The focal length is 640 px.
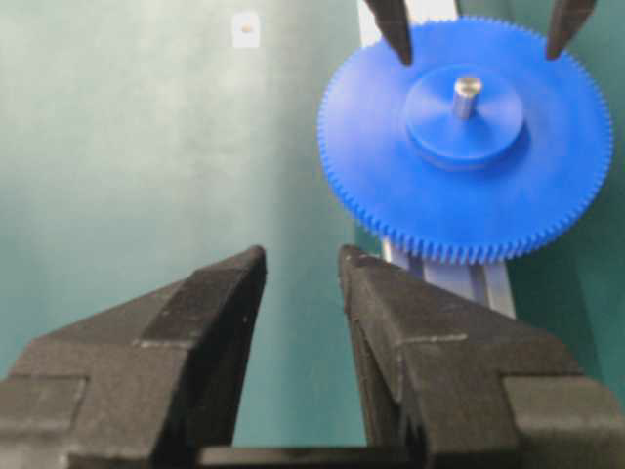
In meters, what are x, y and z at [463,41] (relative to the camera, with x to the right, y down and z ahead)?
(0.086, -0.113, 0.354)

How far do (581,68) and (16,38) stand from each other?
0.386m

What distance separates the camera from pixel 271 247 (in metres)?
0.366

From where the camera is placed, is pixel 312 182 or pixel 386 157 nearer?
pixel 386 157

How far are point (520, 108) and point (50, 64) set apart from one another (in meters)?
0.323

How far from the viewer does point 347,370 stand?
1.077ft

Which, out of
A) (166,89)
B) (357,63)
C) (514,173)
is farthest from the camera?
(166,89)

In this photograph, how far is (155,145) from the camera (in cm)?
40.8

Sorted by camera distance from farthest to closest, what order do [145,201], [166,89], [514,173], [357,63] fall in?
[166,89], [145,201], [357,63], [514,173]

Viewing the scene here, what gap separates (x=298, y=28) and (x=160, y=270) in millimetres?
199

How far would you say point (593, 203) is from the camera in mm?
360

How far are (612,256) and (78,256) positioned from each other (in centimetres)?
30.2

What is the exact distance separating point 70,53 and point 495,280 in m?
0.333

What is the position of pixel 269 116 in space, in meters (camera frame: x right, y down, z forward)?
(-0.026, -0.082, 0.410)

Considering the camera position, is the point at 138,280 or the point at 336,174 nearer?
the point at 336,174

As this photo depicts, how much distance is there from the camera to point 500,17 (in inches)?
16.88

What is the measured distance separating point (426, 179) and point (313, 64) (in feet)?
0.494

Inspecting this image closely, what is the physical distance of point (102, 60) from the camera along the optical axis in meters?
0.447

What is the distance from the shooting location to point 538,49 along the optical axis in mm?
347

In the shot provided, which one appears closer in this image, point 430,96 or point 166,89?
point 430,96

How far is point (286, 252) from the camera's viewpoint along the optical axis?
0.364 m

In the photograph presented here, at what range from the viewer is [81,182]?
0.400 metres

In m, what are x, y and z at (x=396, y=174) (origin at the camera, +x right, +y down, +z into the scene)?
(0.045, -0.035, 0.321)
